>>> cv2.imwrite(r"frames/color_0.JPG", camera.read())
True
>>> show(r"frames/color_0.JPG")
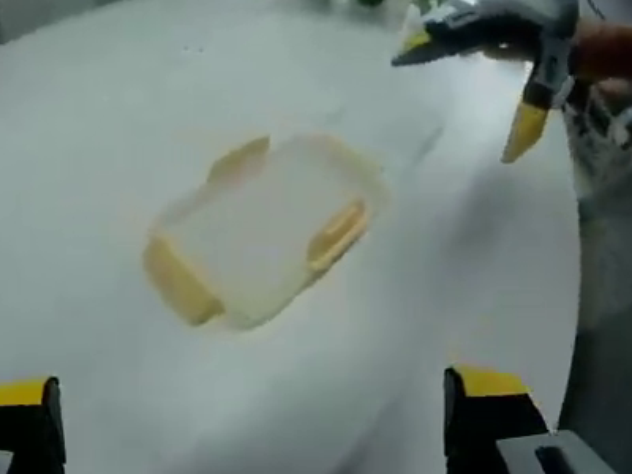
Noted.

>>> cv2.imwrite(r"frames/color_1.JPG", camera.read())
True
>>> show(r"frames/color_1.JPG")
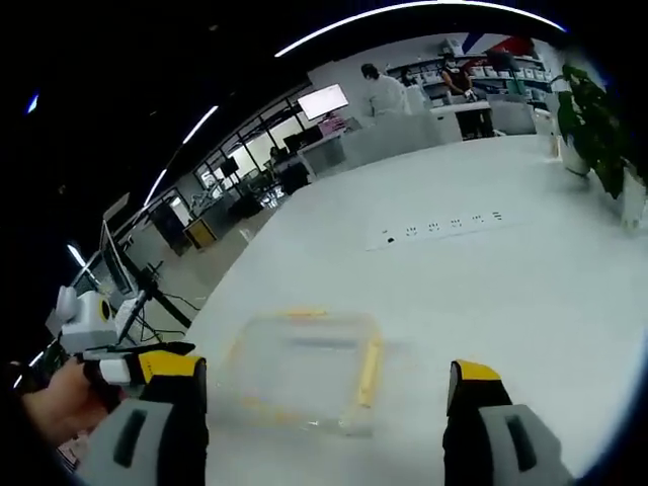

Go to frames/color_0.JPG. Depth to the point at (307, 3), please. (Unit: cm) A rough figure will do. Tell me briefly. Estimated at 77 cm.
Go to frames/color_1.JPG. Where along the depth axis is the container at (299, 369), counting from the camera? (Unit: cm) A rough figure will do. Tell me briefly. Looks like 25 cm.
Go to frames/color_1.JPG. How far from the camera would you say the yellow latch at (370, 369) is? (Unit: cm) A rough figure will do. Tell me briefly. I'd say 21 cm.
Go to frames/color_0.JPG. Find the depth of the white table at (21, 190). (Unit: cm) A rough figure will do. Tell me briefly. 22 cm, roughly.
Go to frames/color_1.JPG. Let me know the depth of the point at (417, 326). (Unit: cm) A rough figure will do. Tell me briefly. 22 cm from the camera.
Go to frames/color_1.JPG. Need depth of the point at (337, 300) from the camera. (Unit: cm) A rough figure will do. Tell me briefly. Roughly 32 cm from the viewpoint.
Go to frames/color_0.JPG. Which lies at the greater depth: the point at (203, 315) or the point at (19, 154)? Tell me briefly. The point at (19, 154) lies farther out.
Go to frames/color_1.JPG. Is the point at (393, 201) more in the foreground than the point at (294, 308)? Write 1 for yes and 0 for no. 0
